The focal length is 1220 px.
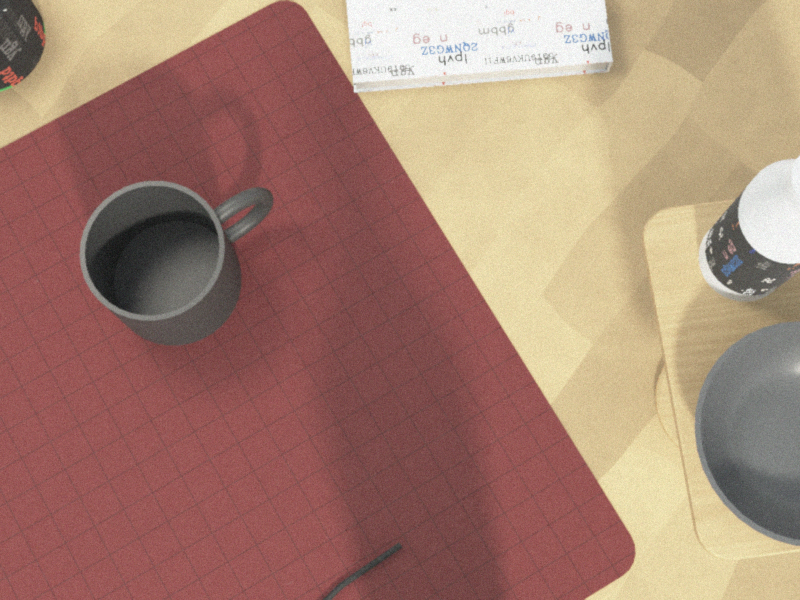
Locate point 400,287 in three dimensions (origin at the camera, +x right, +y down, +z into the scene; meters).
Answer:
(0.000, -0.008, 0.779)

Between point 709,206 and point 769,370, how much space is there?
0.095 m

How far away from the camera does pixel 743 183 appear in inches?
31.28

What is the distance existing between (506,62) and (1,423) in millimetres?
393

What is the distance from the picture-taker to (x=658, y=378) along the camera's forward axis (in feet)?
2.504

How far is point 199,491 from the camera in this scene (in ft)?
2.462

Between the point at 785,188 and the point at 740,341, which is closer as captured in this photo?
the point at 785,188

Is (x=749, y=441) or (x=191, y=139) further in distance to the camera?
(x=191, y=139)

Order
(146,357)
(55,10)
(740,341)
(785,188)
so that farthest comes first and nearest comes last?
(55,10), (146,357), (740,341), (785,188)

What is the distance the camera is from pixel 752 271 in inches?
23.55

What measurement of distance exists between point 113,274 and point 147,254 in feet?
0.081

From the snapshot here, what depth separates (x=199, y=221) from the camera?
0.774 m

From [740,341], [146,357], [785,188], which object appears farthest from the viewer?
[146,357]

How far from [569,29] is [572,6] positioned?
0.054 ft

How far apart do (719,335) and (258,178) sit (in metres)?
0.316

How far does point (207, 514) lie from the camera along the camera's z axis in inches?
29.42

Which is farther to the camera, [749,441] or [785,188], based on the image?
[749,441]

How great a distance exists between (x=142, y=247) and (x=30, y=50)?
14.8 cm

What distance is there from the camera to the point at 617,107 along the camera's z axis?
80.7 cm

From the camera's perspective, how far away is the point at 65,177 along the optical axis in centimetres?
79.6

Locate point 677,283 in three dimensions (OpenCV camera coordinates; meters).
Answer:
(0.148, -0.009, 0.653)

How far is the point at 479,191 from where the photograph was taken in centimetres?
79.4

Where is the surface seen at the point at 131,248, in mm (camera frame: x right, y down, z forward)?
(-171, -33, 781)
